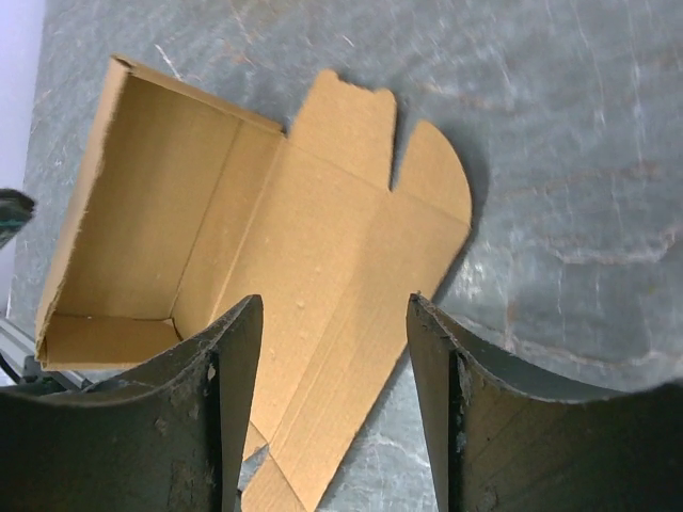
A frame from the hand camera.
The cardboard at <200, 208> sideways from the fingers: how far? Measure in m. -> 0.099 m to the left
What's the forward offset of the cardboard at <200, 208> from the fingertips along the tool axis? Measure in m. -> 0.143 m
